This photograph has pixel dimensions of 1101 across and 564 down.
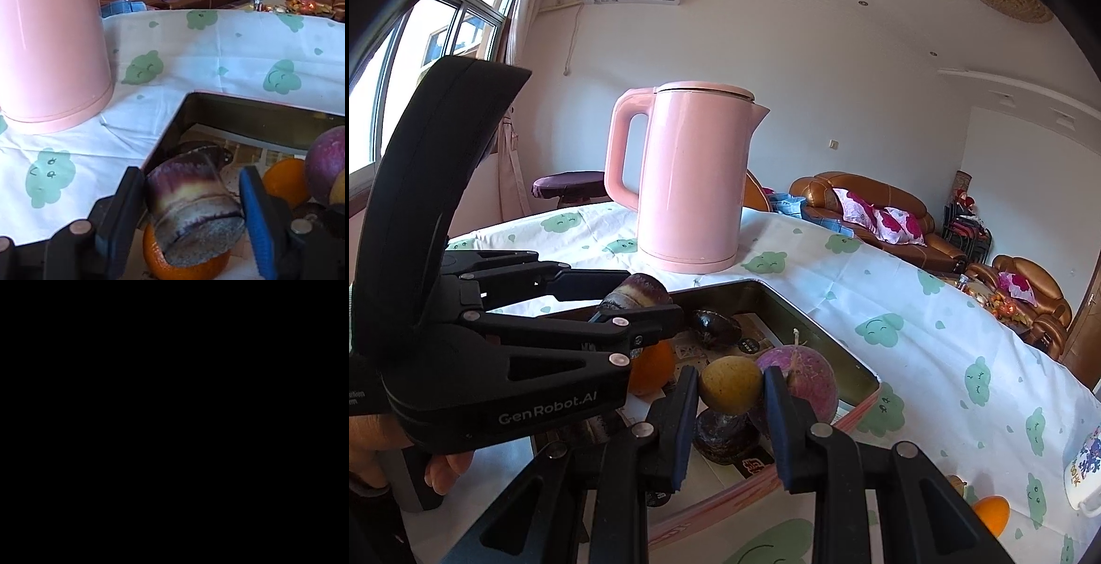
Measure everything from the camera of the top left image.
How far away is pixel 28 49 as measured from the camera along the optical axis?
0.704 ft

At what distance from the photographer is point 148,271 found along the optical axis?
15.2 cm

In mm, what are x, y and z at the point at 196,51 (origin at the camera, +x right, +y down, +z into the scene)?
(29, -113, 344)

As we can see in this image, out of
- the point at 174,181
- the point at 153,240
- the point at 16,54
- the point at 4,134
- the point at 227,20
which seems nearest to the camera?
the point at 174,181

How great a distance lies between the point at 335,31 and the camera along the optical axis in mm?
340

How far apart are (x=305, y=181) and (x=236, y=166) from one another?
74 millimetres

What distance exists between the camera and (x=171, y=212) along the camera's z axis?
0.10 metres

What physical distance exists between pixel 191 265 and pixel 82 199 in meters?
0.11

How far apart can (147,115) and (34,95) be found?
0.11 metres

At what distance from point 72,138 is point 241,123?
153 mm

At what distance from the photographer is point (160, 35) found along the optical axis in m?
0.35

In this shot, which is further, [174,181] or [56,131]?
[56,131]

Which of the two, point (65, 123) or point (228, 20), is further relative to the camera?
point (228, 20)

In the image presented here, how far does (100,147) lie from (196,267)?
0.477 ft

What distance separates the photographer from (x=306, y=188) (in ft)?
0.52

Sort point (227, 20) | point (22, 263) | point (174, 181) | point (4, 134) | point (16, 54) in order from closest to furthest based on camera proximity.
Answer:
point (22, 263)
point (174, 181)
point (16, 54)
point (4, 134)
point (227, 20)

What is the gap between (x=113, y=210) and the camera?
9.1cm

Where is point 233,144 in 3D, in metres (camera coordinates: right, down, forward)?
(0.052, 0.004, 0.236)

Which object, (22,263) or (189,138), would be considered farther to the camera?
(189,138)

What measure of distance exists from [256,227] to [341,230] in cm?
4.4

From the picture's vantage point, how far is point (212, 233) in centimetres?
10.1

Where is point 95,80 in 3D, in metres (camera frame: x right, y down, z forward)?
(-0.078, -0.058, 0.269)

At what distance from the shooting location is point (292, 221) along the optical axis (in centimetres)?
8.1
